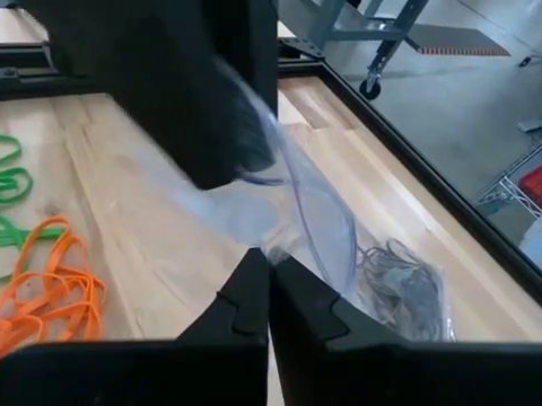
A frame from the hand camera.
Tell me how far into the scene the surface at x=533, y=356 sits, measured from the camera. (in cm) -> ~3.8 cm
I'd like to know the distance between the surface at x=391, y=88 and the surface at x=167, y=20. (in cm) -> ~254.1 cm
Camera distance of the surface at x=167, y=20? (in cm) -> ~6.5 cm
